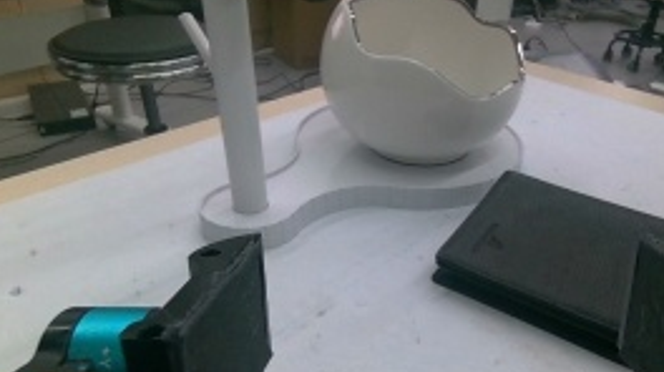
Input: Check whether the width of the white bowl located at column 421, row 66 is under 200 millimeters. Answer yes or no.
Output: Yes
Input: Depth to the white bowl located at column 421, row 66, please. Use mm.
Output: 304 millimeters
